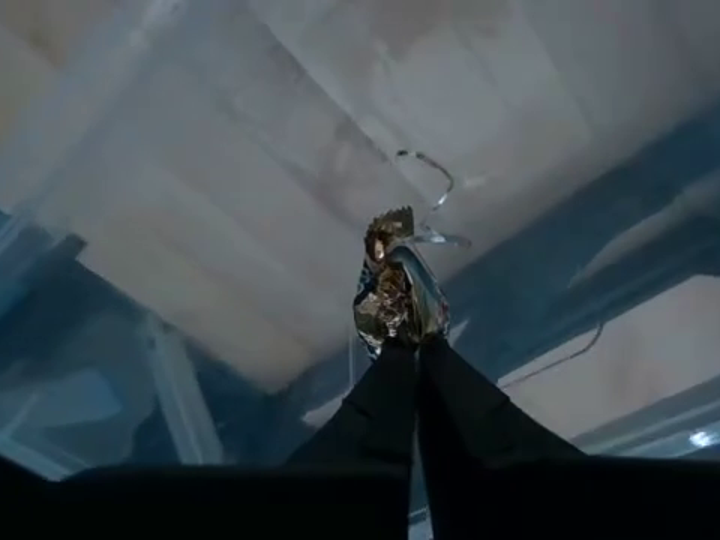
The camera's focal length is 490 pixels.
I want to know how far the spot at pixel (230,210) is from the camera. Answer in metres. It's about 0.283m away.
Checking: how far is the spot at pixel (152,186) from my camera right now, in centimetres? It's about 27.7cm away.
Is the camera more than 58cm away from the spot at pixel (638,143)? No
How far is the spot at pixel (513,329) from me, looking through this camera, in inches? Approximately 12.5in.
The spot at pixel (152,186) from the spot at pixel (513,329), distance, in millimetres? ~239mm
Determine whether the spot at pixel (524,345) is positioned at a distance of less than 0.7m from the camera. Yes
